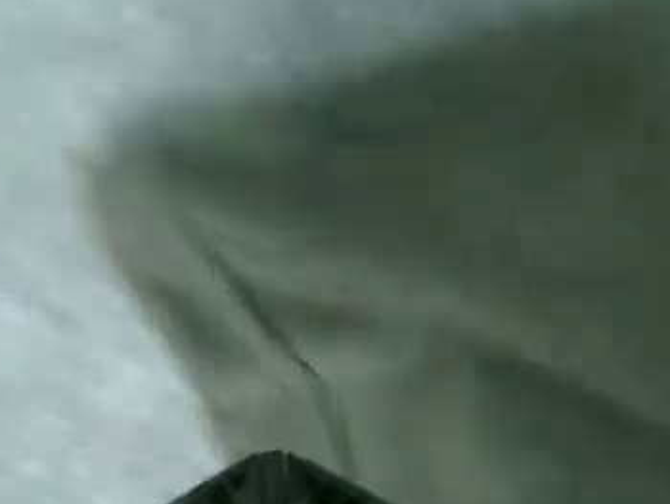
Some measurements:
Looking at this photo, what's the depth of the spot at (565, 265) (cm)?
18.9 centimeters

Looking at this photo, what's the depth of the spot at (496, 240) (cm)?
19.0 centimeters

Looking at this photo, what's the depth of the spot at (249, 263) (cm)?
19.4 centimeters

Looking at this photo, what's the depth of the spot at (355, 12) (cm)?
18.7 centimeters

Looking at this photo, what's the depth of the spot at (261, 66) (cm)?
19.0 centimeters

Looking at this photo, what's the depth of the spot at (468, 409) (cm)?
19.4 centimeters

